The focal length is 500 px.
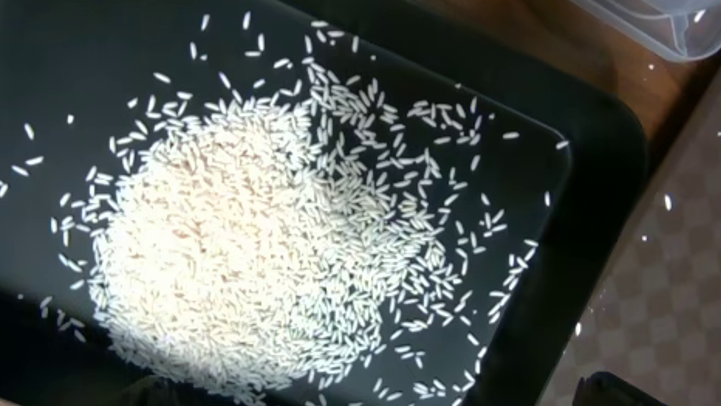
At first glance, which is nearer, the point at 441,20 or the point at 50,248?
the point at 441,20

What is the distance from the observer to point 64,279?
8.50 inches

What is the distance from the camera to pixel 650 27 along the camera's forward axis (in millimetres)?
212

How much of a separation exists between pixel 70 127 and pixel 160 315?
0.087m

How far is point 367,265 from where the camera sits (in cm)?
21.9

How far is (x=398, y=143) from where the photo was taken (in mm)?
216

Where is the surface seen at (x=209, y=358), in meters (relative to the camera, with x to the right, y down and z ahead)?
(-0.066, 0.068, 0.219)

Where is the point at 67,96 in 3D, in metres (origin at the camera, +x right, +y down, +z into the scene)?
(-0.121, -0.044, 0.211)

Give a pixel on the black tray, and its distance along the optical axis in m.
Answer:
[602,163], 0.203 m

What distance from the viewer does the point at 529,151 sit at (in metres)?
0.219

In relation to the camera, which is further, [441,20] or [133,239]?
[133,239]

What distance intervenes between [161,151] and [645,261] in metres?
0.218

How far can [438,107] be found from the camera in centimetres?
21.6

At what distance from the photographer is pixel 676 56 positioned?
21.3cm

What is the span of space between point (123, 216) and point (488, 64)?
16.1 cm

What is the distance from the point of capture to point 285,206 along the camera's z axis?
0.214m

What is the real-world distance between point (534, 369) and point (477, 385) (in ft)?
0.108
